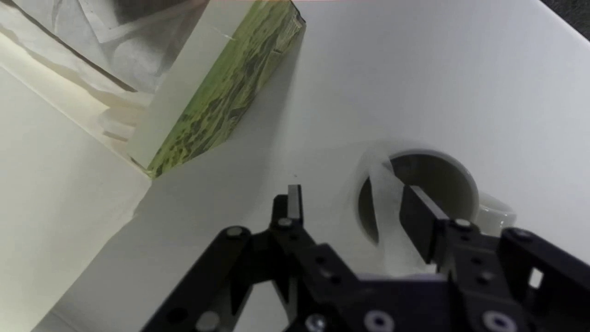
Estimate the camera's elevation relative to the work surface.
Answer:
303 millimetres
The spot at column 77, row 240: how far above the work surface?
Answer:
156 millimetres
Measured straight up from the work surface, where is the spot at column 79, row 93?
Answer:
106 millimetres
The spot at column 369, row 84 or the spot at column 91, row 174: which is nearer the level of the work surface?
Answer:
the spot at column 369, row 84
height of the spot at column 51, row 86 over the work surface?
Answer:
114 millimetres
